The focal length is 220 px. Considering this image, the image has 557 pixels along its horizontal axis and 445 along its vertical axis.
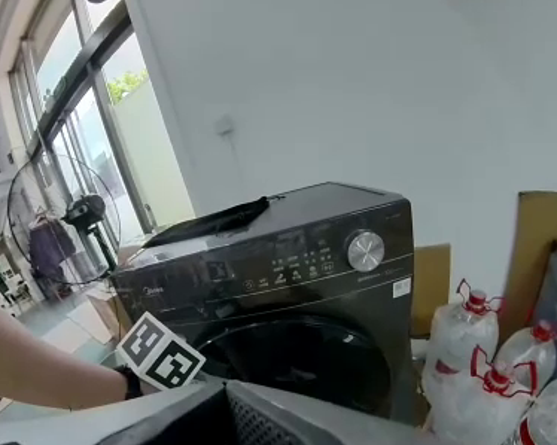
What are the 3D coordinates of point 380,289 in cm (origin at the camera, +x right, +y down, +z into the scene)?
(18.5, 11.2, 38.8)

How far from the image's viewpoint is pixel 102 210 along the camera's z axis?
3.204 feet

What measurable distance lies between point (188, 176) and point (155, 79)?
0.65 m

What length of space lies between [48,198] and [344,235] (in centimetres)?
436.4

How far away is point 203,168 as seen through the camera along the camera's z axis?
1.29 metres

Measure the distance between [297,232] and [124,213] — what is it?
2.42m

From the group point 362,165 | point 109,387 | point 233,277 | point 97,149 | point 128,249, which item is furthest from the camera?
point 97,149

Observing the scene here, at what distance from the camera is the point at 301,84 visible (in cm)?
100.1

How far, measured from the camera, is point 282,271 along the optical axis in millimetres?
361

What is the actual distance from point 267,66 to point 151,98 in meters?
1.13

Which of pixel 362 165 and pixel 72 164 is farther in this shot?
pixel 72 164

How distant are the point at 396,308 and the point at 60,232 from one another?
160.75 inches

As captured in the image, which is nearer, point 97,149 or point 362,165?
point 362,165

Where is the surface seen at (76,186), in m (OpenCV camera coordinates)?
(-2.559, -0.603, 2.258)

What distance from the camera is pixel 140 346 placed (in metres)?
0.20

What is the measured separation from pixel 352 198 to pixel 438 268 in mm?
839

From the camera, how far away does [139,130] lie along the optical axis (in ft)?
5.64

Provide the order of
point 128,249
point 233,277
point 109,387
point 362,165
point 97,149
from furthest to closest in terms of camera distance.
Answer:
point 97,149 > point 128,249 > point 362,165 > point 233,277 > point 109,387

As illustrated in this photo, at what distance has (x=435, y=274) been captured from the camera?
1001mm

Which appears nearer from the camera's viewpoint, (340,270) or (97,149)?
(340,270)

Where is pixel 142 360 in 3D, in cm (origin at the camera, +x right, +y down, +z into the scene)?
(-14.6, 15.0, 18.7)

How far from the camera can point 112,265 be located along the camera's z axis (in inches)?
41.68

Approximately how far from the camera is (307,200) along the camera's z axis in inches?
22.38
